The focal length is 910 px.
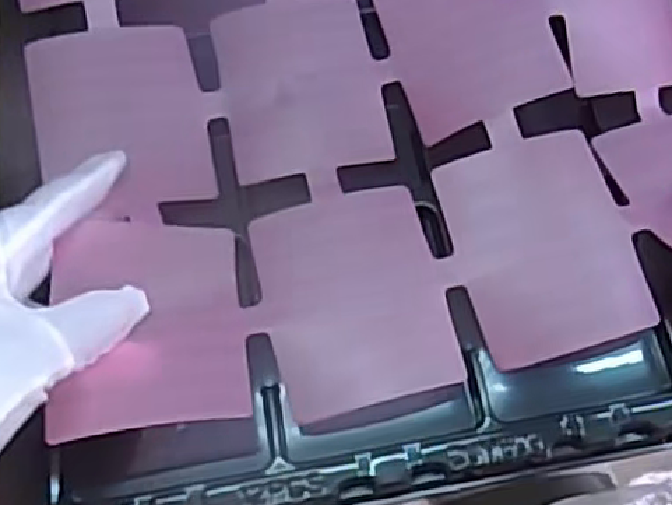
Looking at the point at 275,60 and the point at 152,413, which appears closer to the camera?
the point at 152,413

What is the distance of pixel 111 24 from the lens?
418mm

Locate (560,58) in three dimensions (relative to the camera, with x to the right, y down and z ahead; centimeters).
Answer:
(9.9, -8.6, 39.1)

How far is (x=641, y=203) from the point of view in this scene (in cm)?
37.9

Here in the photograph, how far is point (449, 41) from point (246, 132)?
0.10 meters

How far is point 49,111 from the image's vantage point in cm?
40.0

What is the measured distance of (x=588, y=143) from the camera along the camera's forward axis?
39.3 cm

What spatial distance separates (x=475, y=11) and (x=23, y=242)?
0.22 m

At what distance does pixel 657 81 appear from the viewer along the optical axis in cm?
41.3

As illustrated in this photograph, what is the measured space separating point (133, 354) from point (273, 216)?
0.08 metres

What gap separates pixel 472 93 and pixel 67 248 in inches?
7.20

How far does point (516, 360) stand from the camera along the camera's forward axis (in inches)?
14.82

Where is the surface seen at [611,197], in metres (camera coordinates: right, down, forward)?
(0.117, -0.023, 0.380)

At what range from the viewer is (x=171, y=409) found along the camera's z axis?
1.130ft

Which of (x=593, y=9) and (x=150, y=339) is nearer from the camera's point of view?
(x=150, y=339)

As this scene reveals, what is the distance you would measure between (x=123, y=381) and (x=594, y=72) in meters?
0.24

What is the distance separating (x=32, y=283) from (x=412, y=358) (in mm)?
149

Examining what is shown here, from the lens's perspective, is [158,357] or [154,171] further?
[154,171]

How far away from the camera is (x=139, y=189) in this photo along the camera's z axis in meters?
0.39

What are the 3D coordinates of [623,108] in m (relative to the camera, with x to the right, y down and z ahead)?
(0.132, -0.066, 0.407)

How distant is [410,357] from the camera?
370 millimetres
